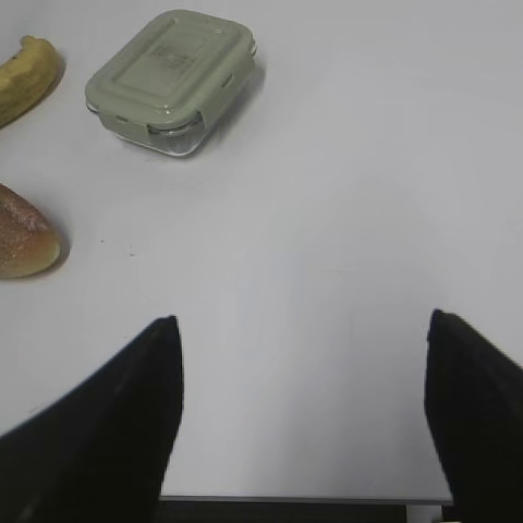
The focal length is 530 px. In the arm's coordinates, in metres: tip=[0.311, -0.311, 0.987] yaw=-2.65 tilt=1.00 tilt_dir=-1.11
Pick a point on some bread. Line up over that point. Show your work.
Bread: pixel (1, 229)
Going straight down, the gripper lands at: (274, 498)
Error right in the picture ≈ -0.187 m
Error up in the picture ≈ 0.161 m
Picture right, in the arm's axes = (cos(yaw), sin(yaw)) = (cos(-2.65), sin(-2.65)) = (-0.882, -0.472)
Picture up, in the arm's axes = (-sin(yaw), cos(yaw)) = (0.472, -0.882)
Move = error right * picture right + error up * picture up = -0.187 * (-0.882, -0.472) + 0.161 * (0.472, -0.882) = (0.241, -0.054) m
Target = tip + move = (0.311, -0.311) + (0.241, -0.054) = (0.552, -0.365) m
Length of the move = sqrt(0.241^2 + (-0.054)^2) = 0.247 m
Lined up before the move (within 0.02 m)? 0.247 >= 0.02, so no
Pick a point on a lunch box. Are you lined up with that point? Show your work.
Lunch box: pixel (170, 80)
Going straight down, the gripper lands at: (274, 498)
Error right in the picture ≈ -0.091 m
Error up in the picture ≈ 0.303 m
Picture right, in the arm's axes = (cos(yaw), sin(yaw)) = (cos(-2.65), sin(-2.65)) = (-0.882, -0.472)
Picture up, in the arm's axes = (-sin(yaw), cos(yaw)) = (0.472, -0.882)
Move = error right * picture right + error up * picture up = -0.091 * (-0.882, -0.472) + 0.303 * (0.472, -0.882) = (0.223, -0.224) m
Target = tip + move = (0.311, -0.311) + (0.223, -0.224) = (0.534, -0.535) m
Length of the move = sqrt(0.223^2 + (-0.224)^2) = 0.316 m
Lined up (within 0.02 m)? 0.316 >= 0.02, so no
